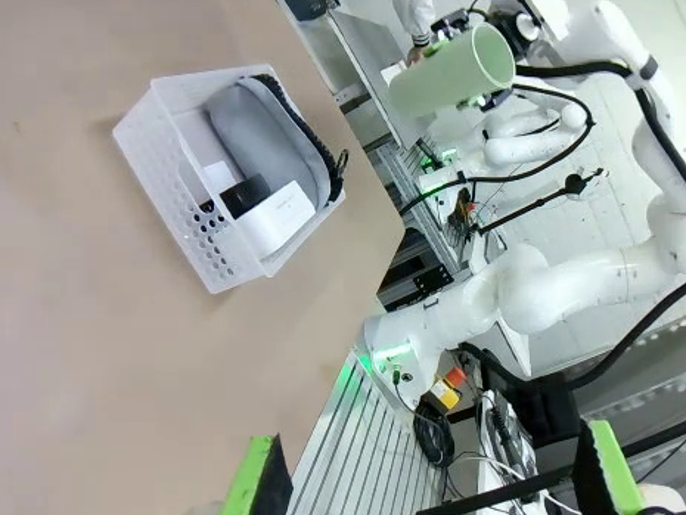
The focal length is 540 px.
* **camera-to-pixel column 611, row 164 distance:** 2.72 m
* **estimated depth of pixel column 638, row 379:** 2.78 m
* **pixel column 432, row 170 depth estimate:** 2.44 m
